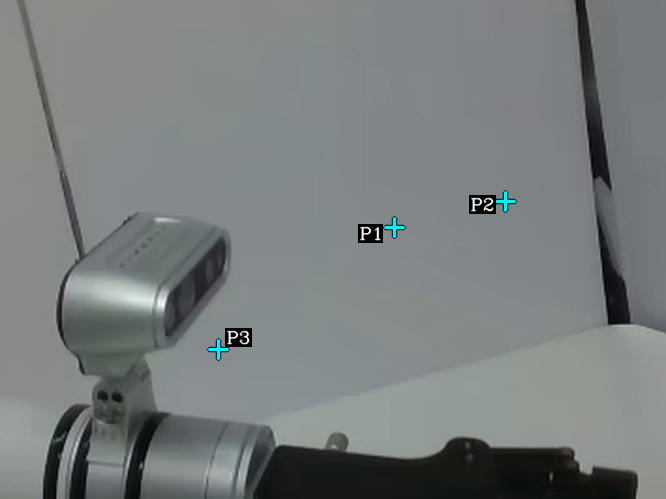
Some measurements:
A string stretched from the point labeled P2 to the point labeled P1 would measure 94 millimetres.
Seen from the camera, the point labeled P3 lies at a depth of 830 millimetres.
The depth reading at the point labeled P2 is 888 millimetres.
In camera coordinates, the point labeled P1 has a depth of 861 millimetres.
